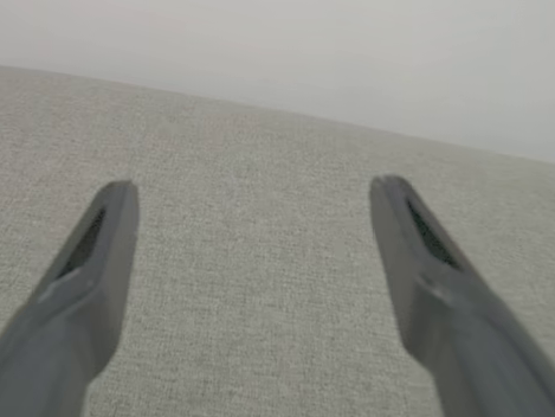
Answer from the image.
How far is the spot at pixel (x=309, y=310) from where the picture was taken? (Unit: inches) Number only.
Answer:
11.6
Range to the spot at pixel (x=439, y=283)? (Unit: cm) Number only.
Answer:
8.0
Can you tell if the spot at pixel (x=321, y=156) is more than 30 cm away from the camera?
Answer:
Yep
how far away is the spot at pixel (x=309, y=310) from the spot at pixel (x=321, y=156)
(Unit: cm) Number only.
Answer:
16.2
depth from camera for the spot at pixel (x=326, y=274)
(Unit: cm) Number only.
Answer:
31.6
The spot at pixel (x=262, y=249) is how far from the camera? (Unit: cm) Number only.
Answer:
32.4
